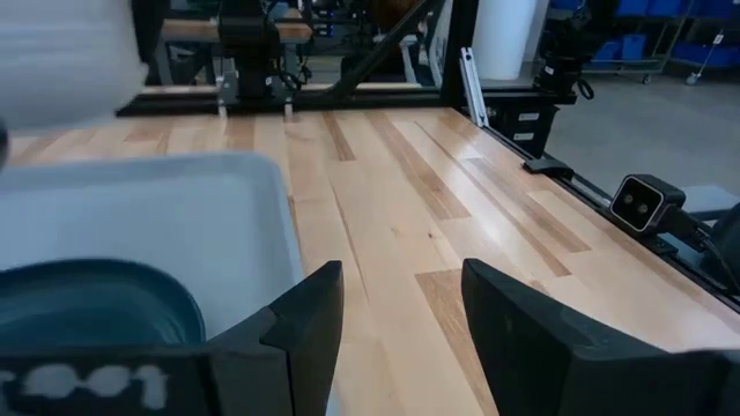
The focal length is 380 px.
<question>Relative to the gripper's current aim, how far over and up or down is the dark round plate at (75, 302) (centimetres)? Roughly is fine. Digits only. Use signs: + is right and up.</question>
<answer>[-20, -8]</answer>
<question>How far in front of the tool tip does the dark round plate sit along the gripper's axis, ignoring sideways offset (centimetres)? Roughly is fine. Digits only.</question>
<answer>11</answer>
